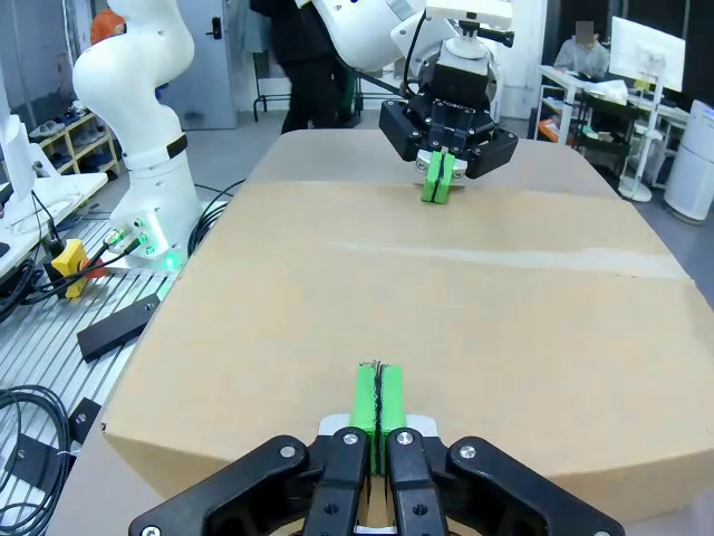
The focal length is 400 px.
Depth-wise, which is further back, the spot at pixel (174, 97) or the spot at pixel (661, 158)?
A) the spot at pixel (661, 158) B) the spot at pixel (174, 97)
B
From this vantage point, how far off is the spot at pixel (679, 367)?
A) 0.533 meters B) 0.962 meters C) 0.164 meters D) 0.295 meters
C
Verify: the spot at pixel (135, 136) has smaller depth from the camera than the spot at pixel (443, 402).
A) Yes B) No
B
